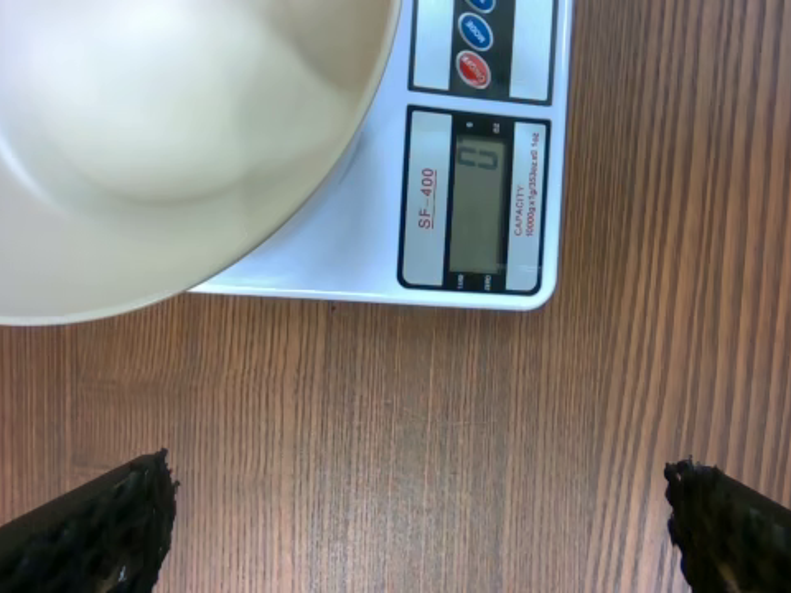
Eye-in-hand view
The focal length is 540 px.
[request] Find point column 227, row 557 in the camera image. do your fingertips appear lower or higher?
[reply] The fingertips are higher in the camera image.
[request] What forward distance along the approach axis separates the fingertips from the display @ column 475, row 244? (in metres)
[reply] Around 0.120 metres forward.
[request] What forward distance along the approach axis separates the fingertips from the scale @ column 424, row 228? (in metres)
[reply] Around 0.120 metres forward.
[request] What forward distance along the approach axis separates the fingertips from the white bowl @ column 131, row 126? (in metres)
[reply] Around 0.114 metres forward.
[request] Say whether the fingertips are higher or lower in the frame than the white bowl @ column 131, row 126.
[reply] The fingertips are lower in the frame.
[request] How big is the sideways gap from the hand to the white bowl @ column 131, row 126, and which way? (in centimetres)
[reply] Best guess: 10.1 centimetres left.
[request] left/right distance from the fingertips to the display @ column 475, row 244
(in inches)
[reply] Something like 0.6 inches right.
